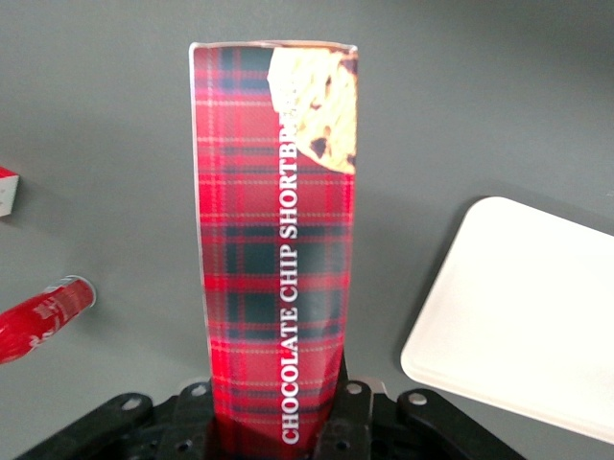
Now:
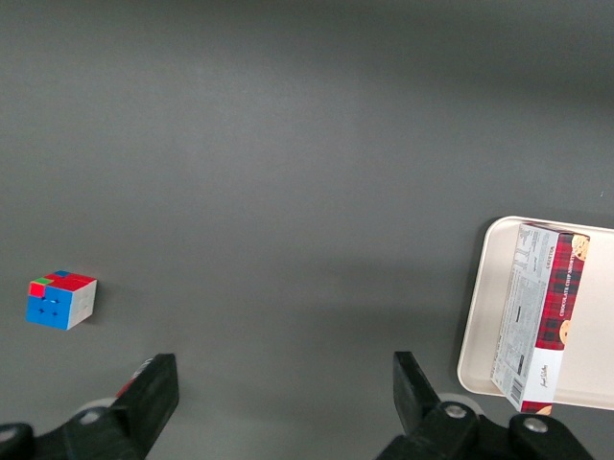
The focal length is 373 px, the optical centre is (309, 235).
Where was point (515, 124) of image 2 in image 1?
[534, 88]
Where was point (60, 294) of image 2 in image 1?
out of view
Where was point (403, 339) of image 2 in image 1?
[351, 309]
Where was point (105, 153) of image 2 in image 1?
[38, 22]
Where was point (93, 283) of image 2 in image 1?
[13, 178]
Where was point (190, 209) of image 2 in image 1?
[135, 114]
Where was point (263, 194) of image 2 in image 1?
hidden
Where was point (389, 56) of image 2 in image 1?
out of view
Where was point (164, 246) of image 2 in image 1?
[100, 152]
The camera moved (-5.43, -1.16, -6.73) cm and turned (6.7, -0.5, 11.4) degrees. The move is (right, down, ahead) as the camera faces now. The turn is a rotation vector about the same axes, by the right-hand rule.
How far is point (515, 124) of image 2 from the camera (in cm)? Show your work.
Same point in image 1: (534, 88)
Lens distortion: small
Without the rotation = (534, 88) rotated by (-6.7, 0.5, -11.4) degrees = (500, 96)
Shift in y = 96 - 124 = -28 px
Pixels from centre = 96 - 235 = -139 px
Depth = (focal length · move down - pixels from centre · move ahead) / shift = (373 · (-1.16) - (-139) · (-6.73)) / (-28) = (-432.68 - 935.47) / (-28) = -1368.15 / (-28) = 48.9 cm
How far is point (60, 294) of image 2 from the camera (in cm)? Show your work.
Same point in image 1: out of view, so can't triangulate
Depth by eye ≈ 48.2 cm
